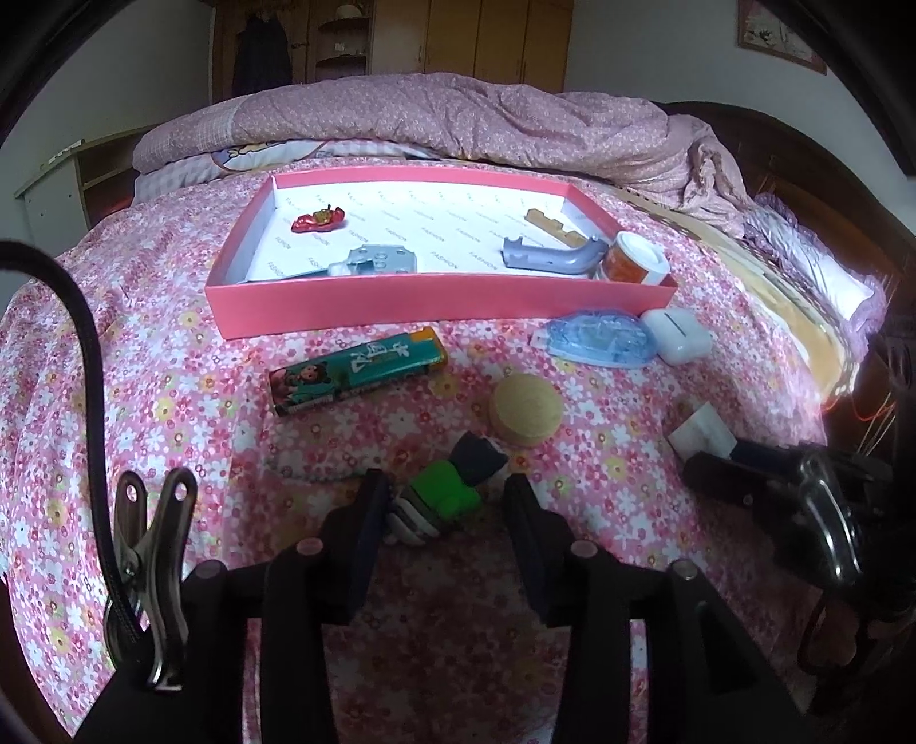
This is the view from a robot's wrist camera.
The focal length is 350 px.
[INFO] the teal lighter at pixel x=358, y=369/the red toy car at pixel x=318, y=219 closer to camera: The teal lighter
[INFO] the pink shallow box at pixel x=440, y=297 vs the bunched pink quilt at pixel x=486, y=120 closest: The pink shallow box
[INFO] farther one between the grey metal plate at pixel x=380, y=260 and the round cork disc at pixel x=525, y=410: The grey metal plate
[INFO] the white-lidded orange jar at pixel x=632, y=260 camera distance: 176mm
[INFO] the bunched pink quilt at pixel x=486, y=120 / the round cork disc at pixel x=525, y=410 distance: 756mm
